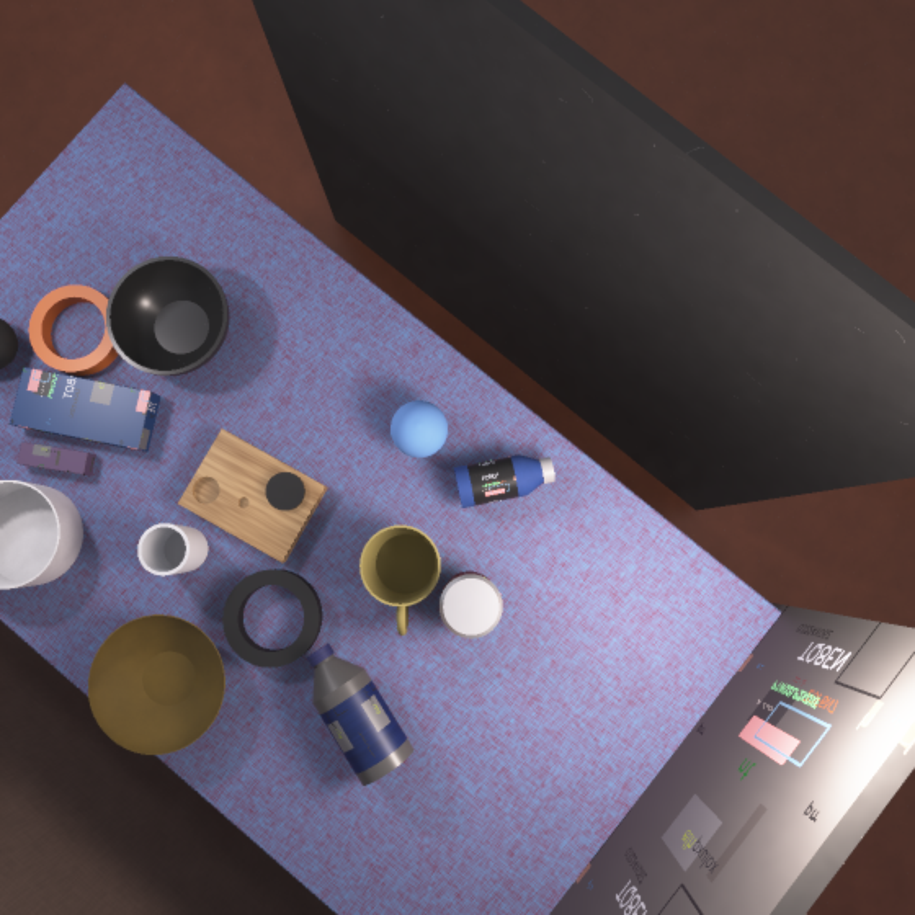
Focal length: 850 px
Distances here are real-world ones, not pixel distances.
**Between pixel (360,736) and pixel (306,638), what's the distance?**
12.8 centimeters

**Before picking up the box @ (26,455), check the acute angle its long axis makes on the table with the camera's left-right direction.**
9°

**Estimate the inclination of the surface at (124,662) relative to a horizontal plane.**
37°

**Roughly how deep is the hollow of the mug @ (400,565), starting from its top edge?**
8.9 centimeters

